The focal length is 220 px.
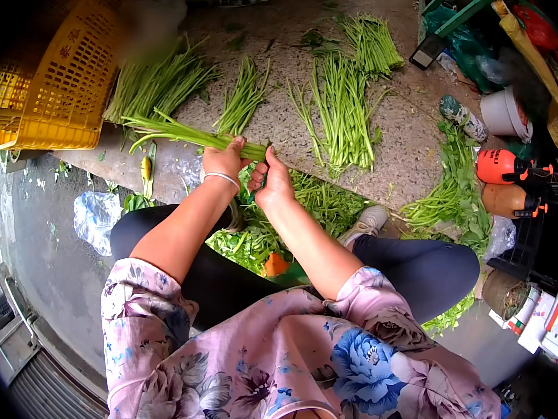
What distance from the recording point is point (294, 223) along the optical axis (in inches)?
13.04

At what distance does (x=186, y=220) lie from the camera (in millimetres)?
261

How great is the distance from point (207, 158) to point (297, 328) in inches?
11.00

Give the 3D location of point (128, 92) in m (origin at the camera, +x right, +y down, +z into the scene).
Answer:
(-0.415, -0.325, 0.414)

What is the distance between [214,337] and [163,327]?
0.065 m

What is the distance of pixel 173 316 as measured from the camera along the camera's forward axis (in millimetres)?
225

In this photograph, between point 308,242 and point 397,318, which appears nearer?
point 397,318

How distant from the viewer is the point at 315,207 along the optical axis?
582 mm

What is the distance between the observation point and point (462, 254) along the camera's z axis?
13.00 inches

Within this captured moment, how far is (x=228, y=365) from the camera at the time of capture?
0.159 meters

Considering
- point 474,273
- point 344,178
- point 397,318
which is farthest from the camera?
point 344,178

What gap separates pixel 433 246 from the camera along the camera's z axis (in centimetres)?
38.1

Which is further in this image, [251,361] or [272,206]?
[272,206]

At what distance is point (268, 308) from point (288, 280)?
28.7cm

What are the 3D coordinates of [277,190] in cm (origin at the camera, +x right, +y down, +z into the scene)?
(-0.2, -3.1, 34.7)

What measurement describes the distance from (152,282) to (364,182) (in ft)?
1.817

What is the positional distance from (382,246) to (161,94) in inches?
28.20

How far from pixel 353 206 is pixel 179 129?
0.561 meters

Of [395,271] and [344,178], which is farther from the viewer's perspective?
[344,178]

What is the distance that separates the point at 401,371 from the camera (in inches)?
4.66

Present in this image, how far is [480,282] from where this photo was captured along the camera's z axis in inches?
30.47

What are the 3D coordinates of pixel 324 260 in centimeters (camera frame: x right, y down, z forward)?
(6.7, 7.5, 30.7)

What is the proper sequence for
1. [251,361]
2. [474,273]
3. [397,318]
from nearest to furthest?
[251,361] → [397,318] → [474,273]
